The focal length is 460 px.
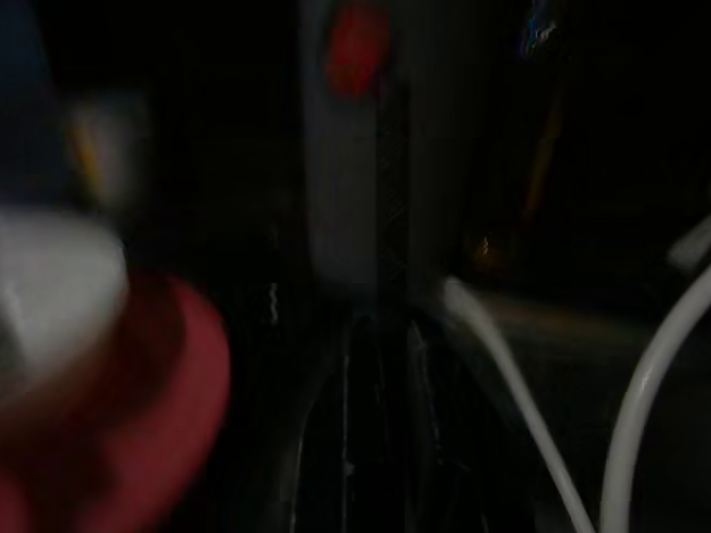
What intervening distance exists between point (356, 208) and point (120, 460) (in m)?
0.181

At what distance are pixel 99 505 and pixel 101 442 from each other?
2.7cm

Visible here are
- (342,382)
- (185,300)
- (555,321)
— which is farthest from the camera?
(555,321)

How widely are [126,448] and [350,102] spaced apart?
209 millimetres

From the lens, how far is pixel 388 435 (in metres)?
0.067

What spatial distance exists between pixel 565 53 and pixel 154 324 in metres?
0.296

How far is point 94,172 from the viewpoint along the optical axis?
42.3 cm

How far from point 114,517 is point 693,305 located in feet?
0.804

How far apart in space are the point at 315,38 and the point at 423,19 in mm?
63

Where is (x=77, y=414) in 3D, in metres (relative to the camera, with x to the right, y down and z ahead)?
(-0.117, 0.062, 0.193)

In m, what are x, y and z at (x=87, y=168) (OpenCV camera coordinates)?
(-0.249, -0.091, 0.421)

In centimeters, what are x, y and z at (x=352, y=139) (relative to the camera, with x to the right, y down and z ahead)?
(-0.2, -7.7, 27.6)

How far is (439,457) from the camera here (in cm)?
6.6

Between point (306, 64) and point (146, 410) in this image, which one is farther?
point (306, 64)

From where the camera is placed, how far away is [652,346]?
200mm

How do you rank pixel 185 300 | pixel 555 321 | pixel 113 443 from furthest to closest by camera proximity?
pixel 555 321 → pixel 185 300 → pixel 113 443

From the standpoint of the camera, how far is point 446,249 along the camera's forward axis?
13.20 inches

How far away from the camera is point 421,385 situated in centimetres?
7.7

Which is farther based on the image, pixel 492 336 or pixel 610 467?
pixel 492 336

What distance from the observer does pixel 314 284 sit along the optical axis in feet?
1.074

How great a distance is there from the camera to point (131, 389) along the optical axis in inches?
8.13

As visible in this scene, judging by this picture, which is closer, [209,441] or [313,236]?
[209,441]

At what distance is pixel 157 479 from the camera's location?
0.566ft
